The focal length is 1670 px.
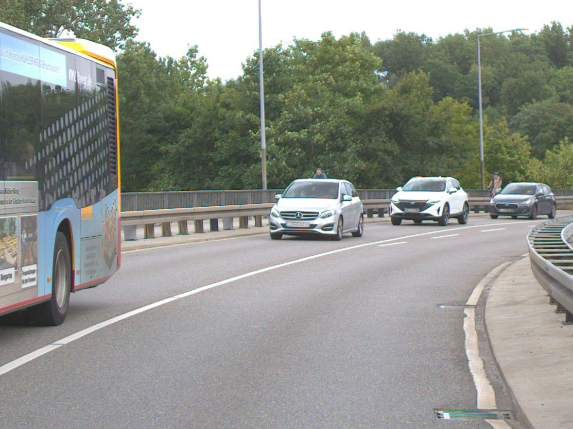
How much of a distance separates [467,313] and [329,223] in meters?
22.0

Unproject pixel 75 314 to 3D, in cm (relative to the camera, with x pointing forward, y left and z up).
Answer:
(1710, 217, -102)

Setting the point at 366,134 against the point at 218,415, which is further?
the point at 366,134

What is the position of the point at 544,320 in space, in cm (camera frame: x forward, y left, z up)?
(1742, -269, -110)

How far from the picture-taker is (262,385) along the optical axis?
12340mm

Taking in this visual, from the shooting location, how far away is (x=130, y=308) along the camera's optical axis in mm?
19512

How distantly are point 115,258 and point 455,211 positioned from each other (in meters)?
36.4

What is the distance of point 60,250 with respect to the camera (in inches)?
630

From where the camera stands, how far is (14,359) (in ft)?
44.9

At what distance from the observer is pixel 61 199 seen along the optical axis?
52.8 ft

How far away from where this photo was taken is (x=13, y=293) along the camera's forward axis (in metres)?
14.4

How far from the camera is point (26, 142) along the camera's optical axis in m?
17.4

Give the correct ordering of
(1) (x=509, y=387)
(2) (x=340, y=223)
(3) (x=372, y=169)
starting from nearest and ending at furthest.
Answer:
(1) (x=509, y=387), (2) (x=340, y=223), (3) (x=372, y=169)

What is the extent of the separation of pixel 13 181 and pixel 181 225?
23294 mm

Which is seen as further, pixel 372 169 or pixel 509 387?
pixel 372 169

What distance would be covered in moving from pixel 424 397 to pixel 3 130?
7019 mm

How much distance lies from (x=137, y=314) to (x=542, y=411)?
332 inches

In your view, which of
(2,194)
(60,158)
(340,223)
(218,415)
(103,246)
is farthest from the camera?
(340,223)

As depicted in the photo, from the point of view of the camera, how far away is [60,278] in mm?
16061

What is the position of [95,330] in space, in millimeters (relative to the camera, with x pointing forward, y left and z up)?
(16498, 1891, -1144)

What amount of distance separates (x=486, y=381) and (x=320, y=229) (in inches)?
1135

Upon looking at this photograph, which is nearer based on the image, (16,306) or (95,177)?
(16,306)

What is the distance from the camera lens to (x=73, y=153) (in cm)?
1708
